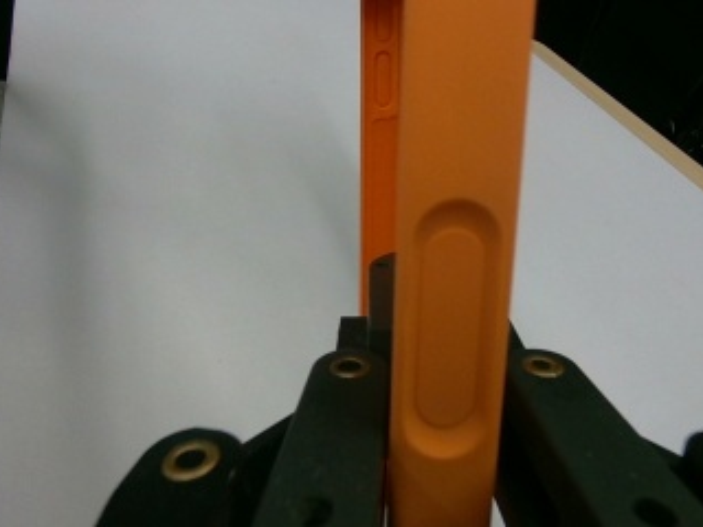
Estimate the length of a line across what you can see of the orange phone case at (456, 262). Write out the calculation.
Actual span ≈ 1.3 cm
Endpoints: (399, 260), (511, 265)
Span in the image = sqrt((511 - 399)^2 + (265 - 260)^2) = 112 px
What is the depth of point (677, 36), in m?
1.35
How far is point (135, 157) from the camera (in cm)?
26.2
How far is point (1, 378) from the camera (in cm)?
16.5
